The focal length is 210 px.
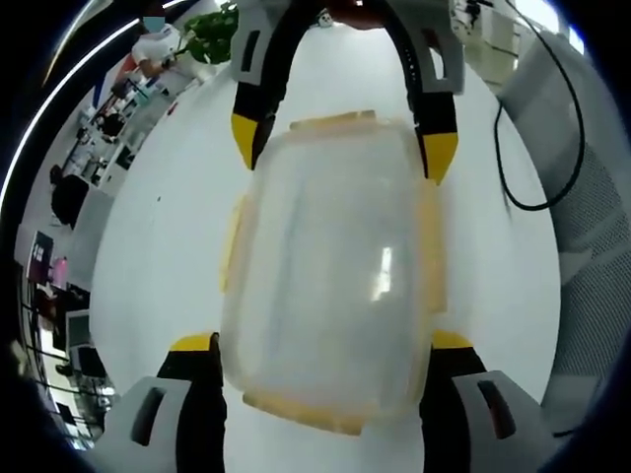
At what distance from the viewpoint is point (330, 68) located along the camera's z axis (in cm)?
29.1

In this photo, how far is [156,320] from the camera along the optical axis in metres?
0.216

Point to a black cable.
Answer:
[499,163]

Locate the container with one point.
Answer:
(330, 280)

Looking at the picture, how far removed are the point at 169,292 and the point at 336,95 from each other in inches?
14.19

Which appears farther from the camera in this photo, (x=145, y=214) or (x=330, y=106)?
(x=145, y=214)

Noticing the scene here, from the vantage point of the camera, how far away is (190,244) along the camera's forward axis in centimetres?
23.3

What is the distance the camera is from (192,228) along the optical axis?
9.57 inches

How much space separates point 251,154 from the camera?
0.142 m

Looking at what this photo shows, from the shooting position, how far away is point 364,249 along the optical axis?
142 mm

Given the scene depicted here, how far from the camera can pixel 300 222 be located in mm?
166

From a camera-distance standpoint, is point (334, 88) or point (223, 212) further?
point (334, 88)

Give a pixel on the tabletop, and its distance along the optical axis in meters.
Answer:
(158, 266), 0.248 meters

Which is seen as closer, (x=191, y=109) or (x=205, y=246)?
(x=205, y=246)

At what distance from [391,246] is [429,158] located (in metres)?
0.064

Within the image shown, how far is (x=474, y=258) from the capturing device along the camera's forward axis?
0.433 feet

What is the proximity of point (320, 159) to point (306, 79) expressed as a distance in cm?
24.4

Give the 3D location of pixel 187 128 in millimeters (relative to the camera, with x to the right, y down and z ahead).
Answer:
(-340, -279, 403)

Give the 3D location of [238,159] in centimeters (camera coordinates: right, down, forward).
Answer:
(-11.4, -10.9, 26.0)

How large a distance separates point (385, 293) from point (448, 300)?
5.5 cm
